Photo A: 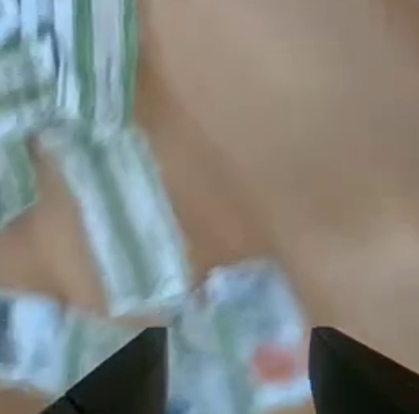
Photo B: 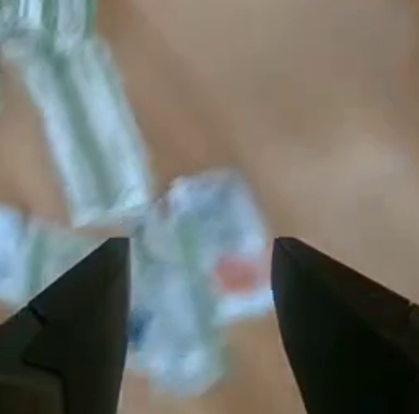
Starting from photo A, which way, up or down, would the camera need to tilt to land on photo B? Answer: Down
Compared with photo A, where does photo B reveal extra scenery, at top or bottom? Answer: Bottom
